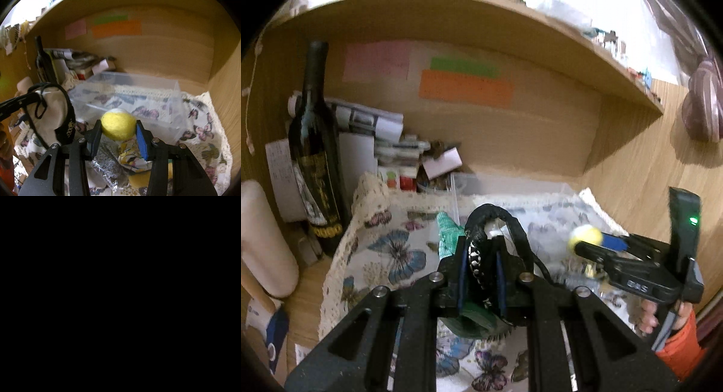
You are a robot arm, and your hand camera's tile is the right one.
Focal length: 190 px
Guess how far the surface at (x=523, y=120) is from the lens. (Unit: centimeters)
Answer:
41.8 cm
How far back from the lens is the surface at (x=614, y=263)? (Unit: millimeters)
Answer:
141 mm
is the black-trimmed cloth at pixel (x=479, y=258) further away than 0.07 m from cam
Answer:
Yep
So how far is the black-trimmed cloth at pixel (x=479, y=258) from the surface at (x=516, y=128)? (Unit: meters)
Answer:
0.391 m
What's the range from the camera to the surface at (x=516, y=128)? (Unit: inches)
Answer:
16.8 in
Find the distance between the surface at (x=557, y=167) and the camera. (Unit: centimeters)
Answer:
52.3 cm
